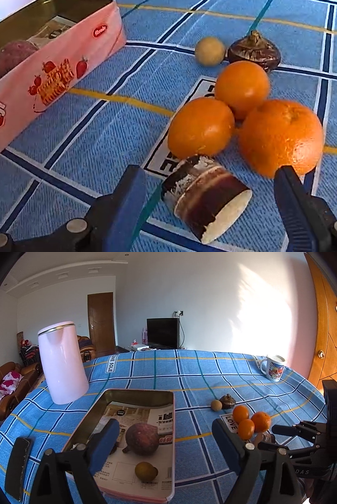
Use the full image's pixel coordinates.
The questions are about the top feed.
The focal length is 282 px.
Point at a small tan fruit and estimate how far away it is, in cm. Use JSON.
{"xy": [208, 51], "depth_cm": 22.5}
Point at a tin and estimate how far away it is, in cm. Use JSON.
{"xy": [36, 85], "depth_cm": 19.4}
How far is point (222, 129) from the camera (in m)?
0.153
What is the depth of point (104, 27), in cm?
24.1
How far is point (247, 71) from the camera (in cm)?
18.0
